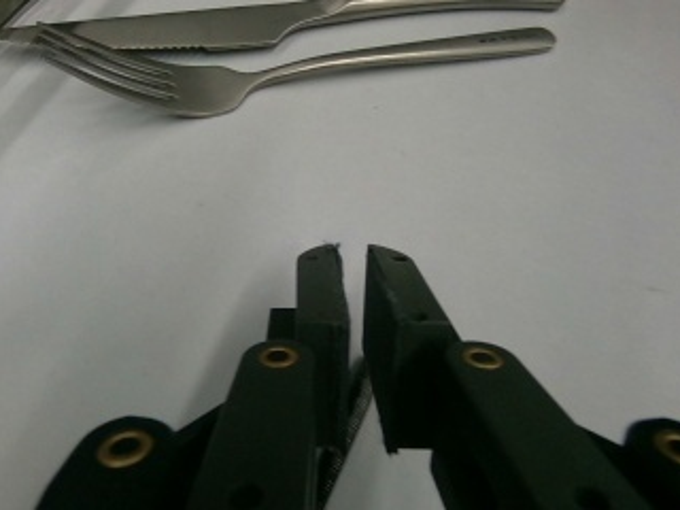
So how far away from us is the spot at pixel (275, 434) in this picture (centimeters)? Measured from the camera, the spot at pixel (275, 434) is 5.3 cm away.
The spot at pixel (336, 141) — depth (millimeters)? From the viewpoint of this photo, the spot at pixel (336, 141) is 160 mm away.
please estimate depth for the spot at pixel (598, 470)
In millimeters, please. Looking through the camera, the spot at pixel (598, 470) is about 51 mm away.
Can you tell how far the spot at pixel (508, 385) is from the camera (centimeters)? The depth of the spot at pixel (508, 385) is 6.4 cm.
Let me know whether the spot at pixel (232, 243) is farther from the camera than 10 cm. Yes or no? yes
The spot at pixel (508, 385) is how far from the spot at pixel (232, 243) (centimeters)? The distance of the spot at pixel (232, 243) from the spot at pixel (508, 385) is about 9.3 cm.
